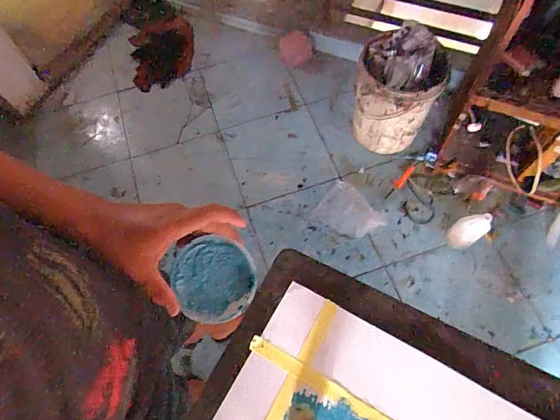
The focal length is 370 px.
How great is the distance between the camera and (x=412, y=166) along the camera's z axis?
1.402m

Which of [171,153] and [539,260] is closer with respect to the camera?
[539,260]

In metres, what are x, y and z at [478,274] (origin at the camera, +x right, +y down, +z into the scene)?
(0.672, 0.218, 1.243)

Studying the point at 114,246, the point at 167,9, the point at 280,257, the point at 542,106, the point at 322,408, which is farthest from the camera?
the point at 167,9

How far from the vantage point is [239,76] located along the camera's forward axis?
1761mm

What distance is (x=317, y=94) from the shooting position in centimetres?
155.9

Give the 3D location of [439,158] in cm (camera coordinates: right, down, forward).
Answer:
(60.9, -19.6, 140.2)

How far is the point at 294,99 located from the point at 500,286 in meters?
1.075

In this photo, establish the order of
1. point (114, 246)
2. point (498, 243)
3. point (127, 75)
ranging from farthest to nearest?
point (127, 75) → point (498, 243) → point (114, 246)

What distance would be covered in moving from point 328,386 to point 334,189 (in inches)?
39.56

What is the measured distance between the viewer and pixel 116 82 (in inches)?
67.91

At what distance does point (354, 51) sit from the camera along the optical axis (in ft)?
5.165

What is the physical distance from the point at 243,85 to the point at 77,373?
1659 mm

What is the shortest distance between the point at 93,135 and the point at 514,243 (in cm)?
179.2

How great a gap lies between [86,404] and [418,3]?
167.8 cm

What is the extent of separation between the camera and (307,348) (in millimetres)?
510

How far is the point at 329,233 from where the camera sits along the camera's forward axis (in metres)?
1.350

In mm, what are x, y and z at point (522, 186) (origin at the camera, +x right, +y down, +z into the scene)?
(876, -86, 1324)

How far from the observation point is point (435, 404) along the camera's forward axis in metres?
0.469

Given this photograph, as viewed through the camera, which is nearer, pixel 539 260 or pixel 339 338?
pixel 339 338

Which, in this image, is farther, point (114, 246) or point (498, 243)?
point (498, 243)

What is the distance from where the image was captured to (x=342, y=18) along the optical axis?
66.11 inches

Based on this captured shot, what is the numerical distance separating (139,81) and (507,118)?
5.181ft
